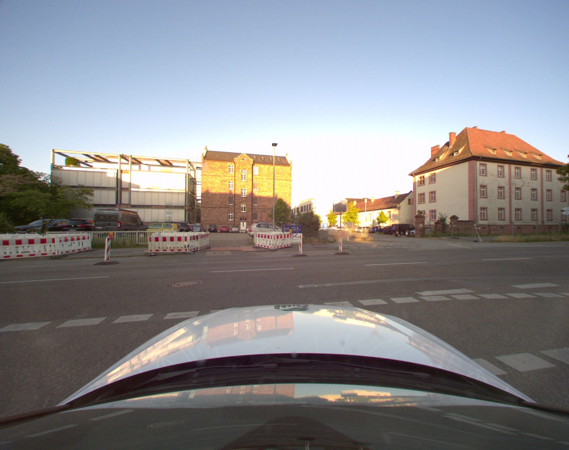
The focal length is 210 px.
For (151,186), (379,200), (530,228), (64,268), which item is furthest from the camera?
(379,200)

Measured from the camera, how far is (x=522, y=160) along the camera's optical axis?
33428 mm

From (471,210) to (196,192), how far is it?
56.4m

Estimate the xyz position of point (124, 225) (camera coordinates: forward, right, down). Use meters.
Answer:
(19.19, -14.78, 0.18)

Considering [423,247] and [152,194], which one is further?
[152,194]

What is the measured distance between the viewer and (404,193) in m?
48.4

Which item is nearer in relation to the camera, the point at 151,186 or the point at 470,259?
the point at 470,259

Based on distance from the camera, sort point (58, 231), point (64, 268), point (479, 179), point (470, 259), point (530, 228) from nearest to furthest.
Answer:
point (64, 268) → point (470, 259) → point (58, 231) → point (479, 179) → point (530, 228)

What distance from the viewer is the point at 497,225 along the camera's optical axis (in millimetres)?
32437

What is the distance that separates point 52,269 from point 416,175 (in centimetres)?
4851

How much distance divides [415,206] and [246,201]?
3700cm

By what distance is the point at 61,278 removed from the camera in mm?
6244

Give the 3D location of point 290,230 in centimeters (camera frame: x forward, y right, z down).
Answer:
(1560, 14, 50)

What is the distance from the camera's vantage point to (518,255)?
35.8 feet

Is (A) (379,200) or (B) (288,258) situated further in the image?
(A) (379,200)

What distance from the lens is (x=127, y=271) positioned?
7168 mm

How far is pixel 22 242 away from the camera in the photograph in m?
10.3

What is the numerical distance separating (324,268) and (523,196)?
149 ft

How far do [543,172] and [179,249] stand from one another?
180 ft

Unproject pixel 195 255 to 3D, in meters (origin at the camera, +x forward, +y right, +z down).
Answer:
(11.40, -4.98, 1.68)

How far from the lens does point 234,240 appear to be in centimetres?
1912

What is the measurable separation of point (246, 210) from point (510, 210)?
49.0 meters

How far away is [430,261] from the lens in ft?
29.8
